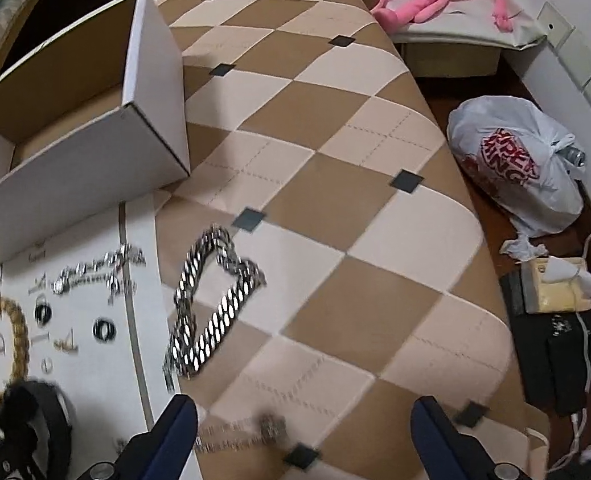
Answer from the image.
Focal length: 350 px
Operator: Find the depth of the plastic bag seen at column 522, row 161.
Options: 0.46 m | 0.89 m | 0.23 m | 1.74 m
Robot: 0.46 m
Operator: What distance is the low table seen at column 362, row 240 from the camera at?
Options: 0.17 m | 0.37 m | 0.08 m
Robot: 0.17 m
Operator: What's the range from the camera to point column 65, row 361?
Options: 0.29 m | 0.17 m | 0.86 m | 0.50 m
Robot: 0.17 m
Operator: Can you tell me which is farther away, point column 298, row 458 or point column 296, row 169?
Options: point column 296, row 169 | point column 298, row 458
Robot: point column 296, row 169
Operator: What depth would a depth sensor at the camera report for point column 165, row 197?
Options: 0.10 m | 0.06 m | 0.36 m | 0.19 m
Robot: 0.19 m
